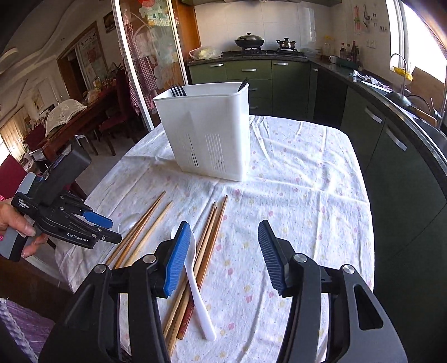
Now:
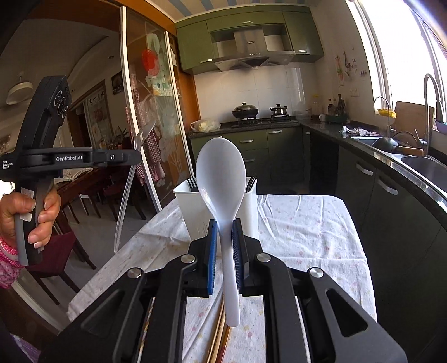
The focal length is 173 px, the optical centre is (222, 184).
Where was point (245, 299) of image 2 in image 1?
[228, 226]
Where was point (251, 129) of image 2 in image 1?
[254, 58]
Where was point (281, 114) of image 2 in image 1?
[289, 47]
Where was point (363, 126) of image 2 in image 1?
[376, 77]
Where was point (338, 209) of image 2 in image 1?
[342, 143]
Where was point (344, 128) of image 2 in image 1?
[355, 72]
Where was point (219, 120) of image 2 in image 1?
[221, 48]
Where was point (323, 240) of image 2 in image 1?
[323, 170]
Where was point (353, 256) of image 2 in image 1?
[356, 197]
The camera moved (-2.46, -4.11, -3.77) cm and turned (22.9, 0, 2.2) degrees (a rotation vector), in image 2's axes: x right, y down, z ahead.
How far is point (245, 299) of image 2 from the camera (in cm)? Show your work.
Match in image 1: (228, 226)
Lens distortion: too large to triangulate
Depth ≈ 24.0 cm
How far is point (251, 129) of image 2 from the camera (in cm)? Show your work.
Match in image 1: (254, 58)
Lens distortion: too large to triangulate
Depth ≈ 176.1 cm
